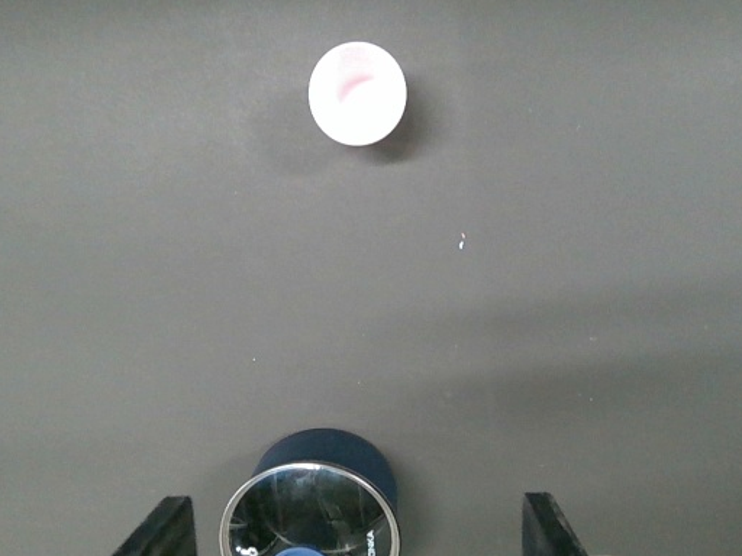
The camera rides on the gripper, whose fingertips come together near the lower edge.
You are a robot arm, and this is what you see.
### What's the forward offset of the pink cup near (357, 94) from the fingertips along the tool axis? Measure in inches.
About 12.6 inches.

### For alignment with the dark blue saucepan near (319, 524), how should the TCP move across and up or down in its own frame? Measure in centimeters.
Left 6.6 centimeters and down 17.5 centimeters.

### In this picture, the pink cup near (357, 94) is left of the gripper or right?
Left.

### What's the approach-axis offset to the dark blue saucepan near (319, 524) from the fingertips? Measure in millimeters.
About 375 millimeters.

